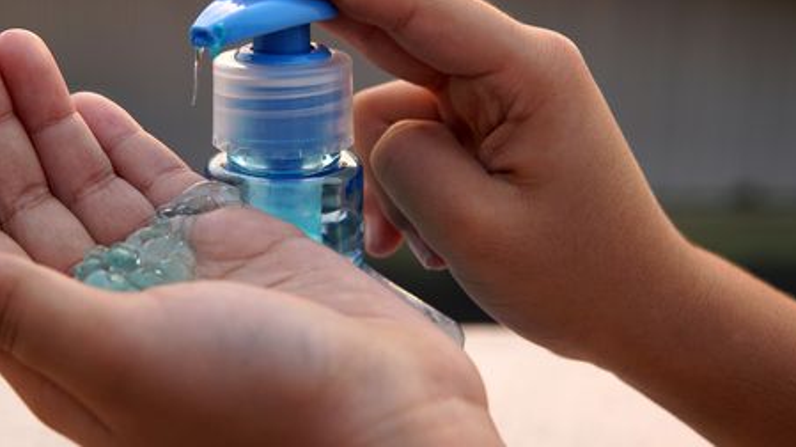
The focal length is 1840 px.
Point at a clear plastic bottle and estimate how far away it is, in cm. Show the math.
Pixel: (304, 194)
Edge pixels: (211, 158), (360, 217)
Apparent span = √((360 - 211)² + (217 - 158)²) = 160 px
Real span ≈ 4.1 cm
Distance = focal length · real span / apparent span = 1840 · 4.1 / 160 = 47.1 cm
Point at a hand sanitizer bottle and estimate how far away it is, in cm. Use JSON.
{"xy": [289, 121], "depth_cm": 45.0}
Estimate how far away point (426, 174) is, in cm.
49.0
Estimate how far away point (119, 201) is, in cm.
48.1
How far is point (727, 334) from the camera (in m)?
0.501
